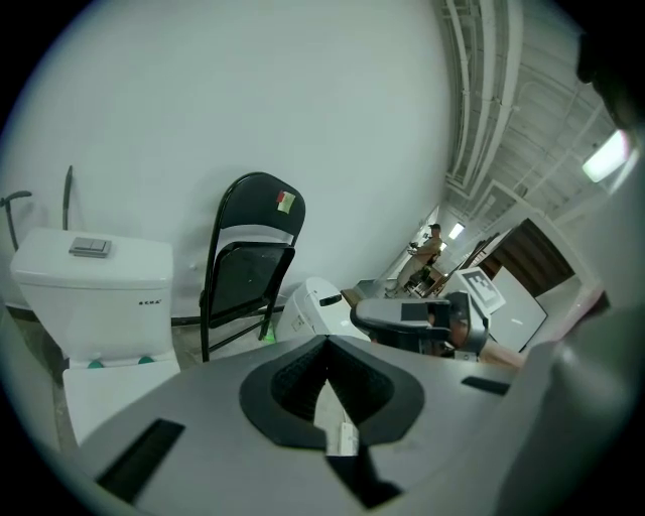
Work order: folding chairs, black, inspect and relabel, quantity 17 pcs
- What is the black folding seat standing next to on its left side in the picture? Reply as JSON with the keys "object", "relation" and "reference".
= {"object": "black folding chair", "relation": "next to", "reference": "white toilet"}
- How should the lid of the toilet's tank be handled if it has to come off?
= Lift it gently with both hands
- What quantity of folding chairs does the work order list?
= 17 pcs
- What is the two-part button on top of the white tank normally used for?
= Flushing the toilet
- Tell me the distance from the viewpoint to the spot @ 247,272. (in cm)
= 61.3
